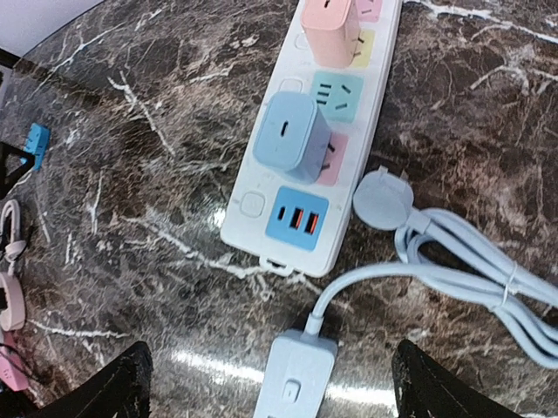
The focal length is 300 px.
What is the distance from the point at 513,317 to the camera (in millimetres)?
142

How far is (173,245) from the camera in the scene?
252 millimetres

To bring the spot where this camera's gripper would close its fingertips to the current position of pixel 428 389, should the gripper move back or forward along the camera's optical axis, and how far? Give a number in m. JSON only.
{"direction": "back", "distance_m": 0.032}

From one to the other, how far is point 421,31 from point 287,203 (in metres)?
0.181

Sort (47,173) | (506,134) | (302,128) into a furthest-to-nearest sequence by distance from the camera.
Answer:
(47,173), (506,134), (302,128)

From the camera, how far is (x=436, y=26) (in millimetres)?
188

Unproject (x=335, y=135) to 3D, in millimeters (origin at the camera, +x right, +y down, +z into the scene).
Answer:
(40, -47, 181)

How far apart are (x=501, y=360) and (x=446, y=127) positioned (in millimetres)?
178

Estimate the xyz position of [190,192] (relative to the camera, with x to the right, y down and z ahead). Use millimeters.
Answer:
(-69, -14, 249)

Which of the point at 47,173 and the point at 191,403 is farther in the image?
the point at 47,173

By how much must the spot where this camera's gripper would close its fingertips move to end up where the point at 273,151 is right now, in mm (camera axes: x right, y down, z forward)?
(1, -81, 55)

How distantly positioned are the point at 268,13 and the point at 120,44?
0.673 ft

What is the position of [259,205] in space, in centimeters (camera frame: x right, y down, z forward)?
(-0.8, -0.3, 19.4)

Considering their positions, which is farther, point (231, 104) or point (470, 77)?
point (231, 104)

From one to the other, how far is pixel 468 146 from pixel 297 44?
0.144m

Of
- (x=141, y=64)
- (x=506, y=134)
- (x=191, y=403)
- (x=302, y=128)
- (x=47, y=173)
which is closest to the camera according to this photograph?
(x=302, y=128)

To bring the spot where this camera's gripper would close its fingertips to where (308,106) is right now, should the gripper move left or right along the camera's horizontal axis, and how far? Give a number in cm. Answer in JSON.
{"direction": "right", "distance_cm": 1.8}

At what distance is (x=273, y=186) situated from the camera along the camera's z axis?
0.193m

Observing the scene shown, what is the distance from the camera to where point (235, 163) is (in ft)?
0.777

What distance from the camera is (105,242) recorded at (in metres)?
0.283

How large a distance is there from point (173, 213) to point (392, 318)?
197 mm

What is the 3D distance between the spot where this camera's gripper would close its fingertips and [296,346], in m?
0.096

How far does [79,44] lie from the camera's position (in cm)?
35.3

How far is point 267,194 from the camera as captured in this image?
0.634 ft

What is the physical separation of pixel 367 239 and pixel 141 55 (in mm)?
309

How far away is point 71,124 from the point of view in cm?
32.8

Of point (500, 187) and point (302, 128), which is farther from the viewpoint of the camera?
point (500, 187)
